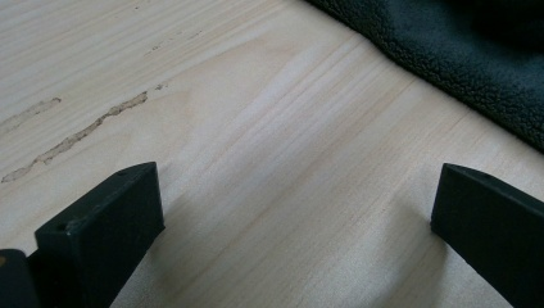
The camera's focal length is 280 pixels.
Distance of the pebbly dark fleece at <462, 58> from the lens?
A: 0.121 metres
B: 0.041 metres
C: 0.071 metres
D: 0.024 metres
A
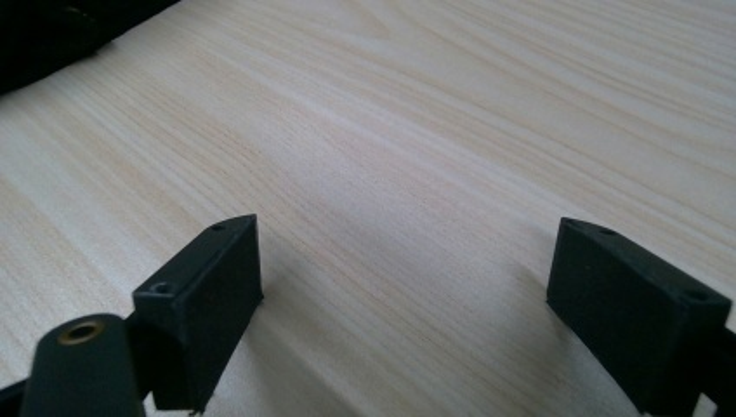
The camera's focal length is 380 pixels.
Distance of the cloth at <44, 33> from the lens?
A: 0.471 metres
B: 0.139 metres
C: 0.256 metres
B
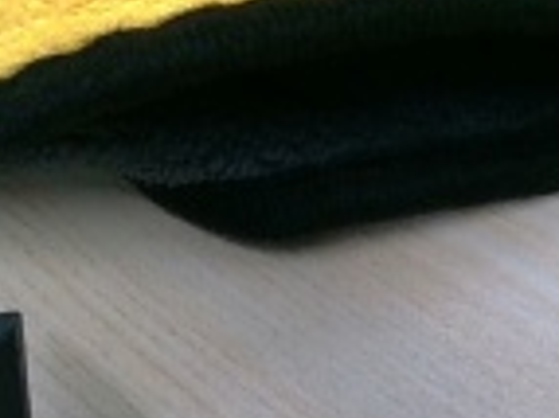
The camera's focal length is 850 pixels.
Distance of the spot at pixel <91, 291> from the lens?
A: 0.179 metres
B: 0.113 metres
B
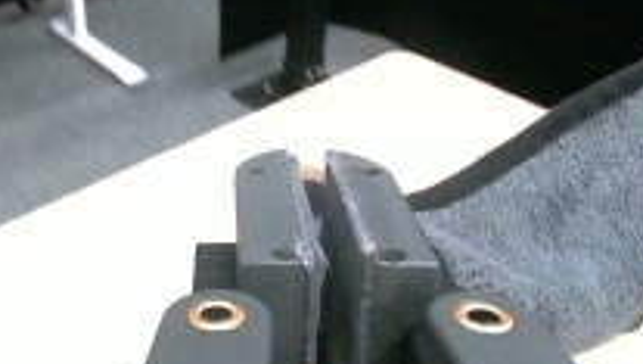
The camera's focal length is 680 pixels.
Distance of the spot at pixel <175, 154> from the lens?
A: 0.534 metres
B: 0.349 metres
A
